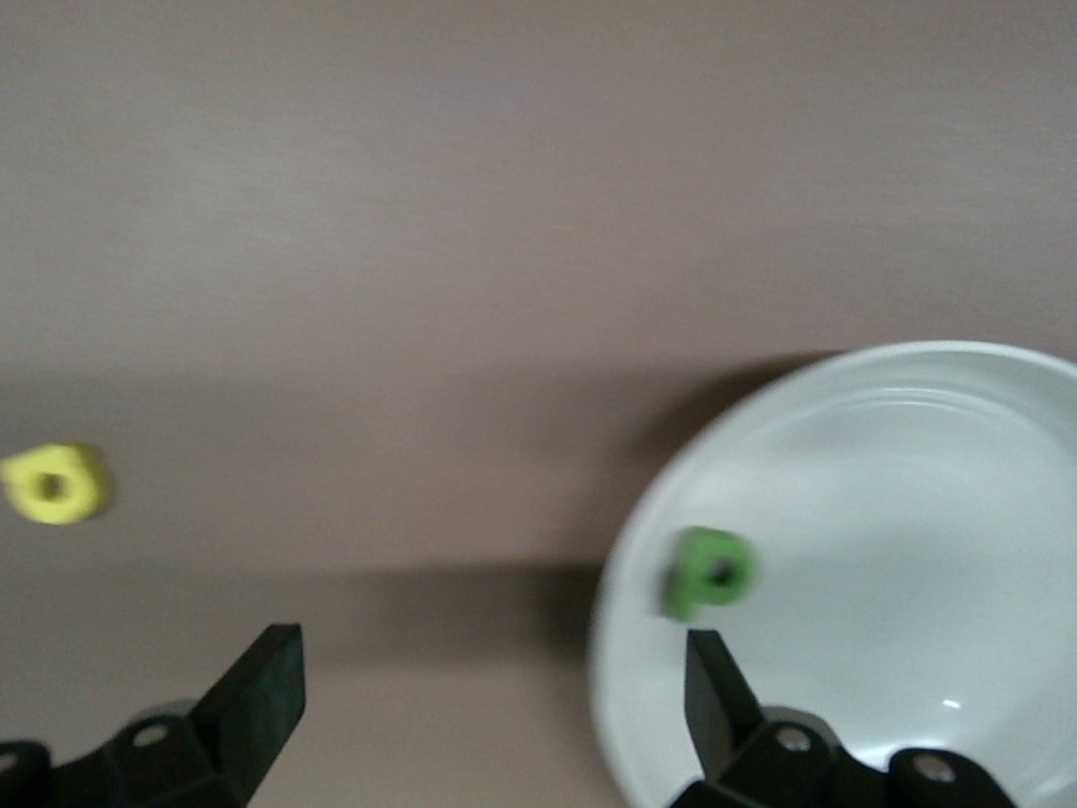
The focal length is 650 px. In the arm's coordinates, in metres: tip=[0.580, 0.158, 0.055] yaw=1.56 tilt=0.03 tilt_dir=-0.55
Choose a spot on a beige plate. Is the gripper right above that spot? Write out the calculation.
Beige plate: pixel (941, 505)
Going straight down, the gripper lands at: (512, 555)
Gap right in the picture ≈ 0.143 m
Gap up in the picture ≈ 0.018 m
Picture right, in the arm's axes = (cos(yaw), sin(yaw)) = (cos(1.56), sin(1.56)) = (0.011, 1.000)
Picture up, in the arm's axes = (-sin(yaw), cos(yaw)) = (-1.000, 0.011)
Move = gap right * picture right + gap up * picture up = 0.143 * (0.011, 1.000) + 0.018 * (-1.000, 0.011) = (-0.016, 0.143) m
New position = tip + move = (0.580, 0.158) + (-0.016, 0.143) = (0.564, 0.301) m
Length of the move = sqrt((-0.016)^2 + 0.143^2) = 0.144 m
Lined up (within 0.02 m)? 0.144 >= 0.02, so no
